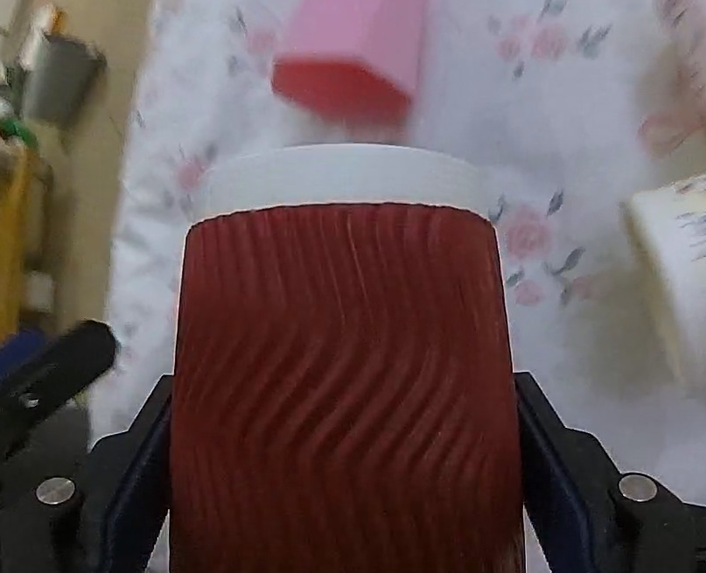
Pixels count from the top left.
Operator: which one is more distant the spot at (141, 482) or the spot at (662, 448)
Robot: spot at (662, 448)
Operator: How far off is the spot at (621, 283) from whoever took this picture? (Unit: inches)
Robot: 7.6
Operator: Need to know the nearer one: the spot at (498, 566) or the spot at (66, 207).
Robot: spot at (498, 566)
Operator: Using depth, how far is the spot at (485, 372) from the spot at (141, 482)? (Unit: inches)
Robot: 2.4
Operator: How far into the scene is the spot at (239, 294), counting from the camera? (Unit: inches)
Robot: 3.2
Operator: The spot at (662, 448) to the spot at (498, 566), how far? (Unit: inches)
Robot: 5.2
